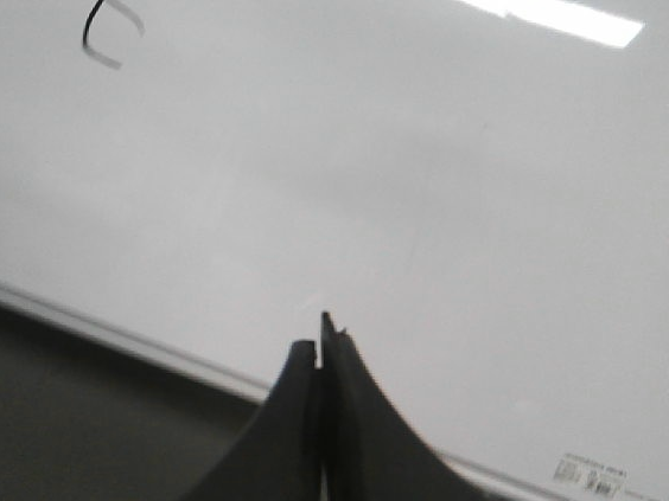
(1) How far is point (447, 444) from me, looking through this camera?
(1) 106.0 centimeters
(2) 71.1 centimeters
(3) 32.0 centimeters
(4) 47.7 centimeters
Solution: 4
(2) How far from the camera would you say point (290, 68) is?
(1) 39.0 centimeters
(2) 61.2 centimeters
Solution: 1
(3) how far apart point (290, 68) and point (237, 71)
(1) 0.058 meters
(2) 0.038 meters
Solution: 2
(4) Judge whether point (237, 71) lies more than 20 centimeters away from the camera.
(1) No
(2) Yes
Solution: 2
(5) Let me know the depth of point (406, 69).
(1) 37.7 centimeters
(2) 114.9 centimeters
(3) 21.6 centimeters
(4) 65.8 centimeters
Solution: 1
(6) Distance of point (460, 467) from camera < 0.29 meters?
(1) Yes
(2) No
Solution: 2
